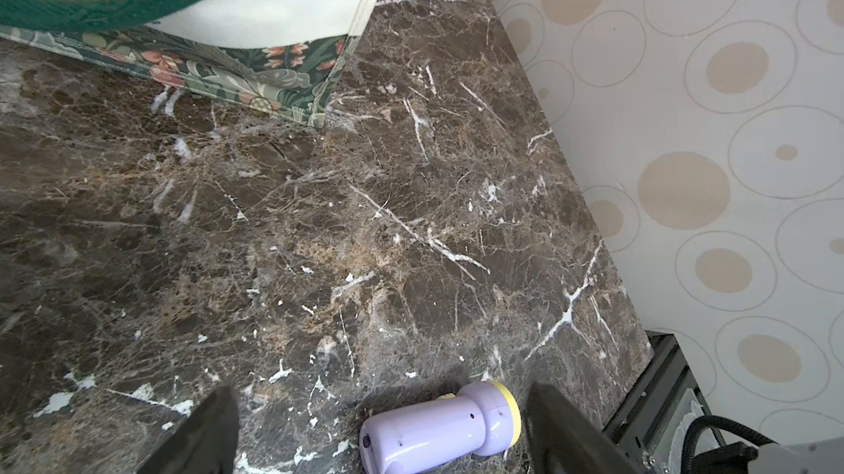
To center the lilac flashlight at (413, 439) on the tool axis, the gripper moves 1 inch right and 6 inches down.
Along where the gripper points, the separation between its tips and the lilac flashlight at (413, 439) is 3 inches.
